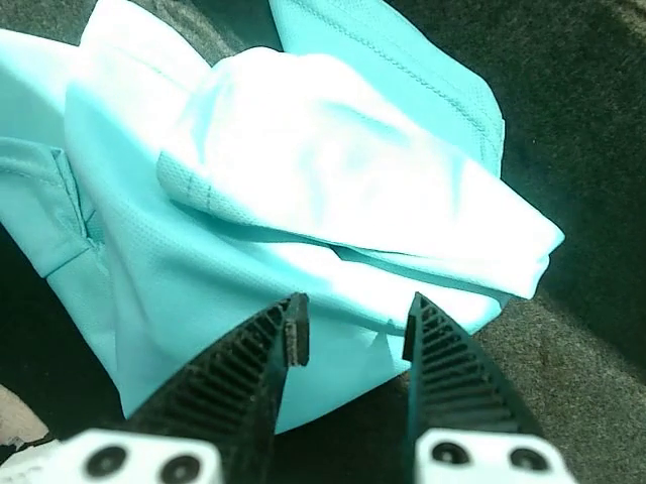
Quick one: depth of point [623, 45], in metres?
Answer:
0.196
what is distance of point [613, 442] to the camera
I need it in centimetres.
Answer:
23.5
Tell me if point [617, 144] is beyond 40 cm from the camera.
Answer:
nope
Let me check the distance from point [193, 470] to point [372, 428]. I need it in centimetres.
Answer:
18.7
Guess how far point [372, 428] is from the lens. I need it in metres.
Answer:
0.241
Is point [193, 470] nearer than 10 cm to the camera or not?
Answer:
yep
